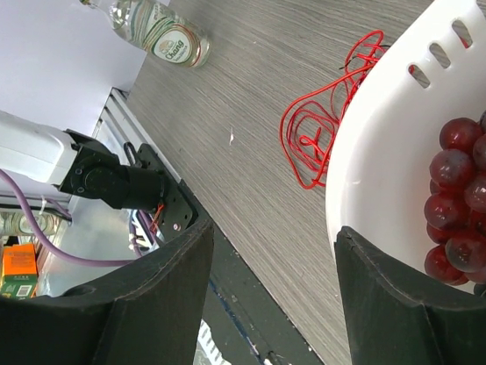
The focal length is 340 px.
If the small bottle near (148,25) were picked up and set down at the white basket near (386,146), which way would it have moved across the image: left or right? right
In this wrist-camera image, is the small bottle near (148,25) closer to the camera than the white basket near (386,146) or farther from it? farther
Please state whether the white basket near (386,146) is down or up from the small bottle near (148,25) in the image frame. down
